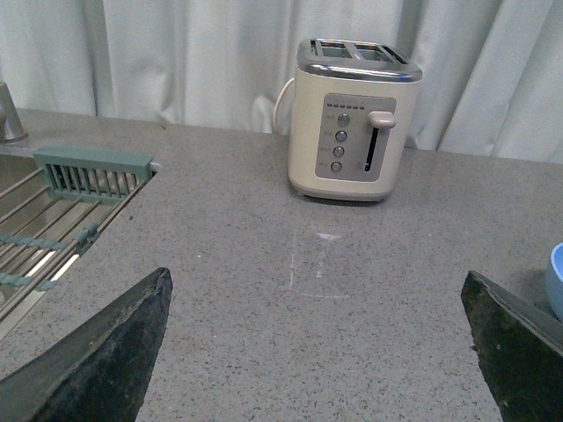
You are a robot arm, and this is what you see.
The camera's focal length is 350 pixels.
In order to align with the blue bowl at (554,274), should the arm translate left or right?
Right.
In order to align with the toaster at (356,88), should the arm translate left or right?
Right.
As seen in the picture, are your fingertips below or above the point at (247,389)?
Above.
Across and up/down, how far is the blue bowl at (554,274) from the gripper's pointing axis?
Right by 25cm, down by 14cm.
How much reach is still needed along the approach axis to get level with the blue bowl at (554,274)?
18cm.
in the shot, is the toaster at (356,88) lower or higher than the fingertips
Higher.
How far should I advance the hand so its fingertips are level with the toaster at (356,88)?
34cm.
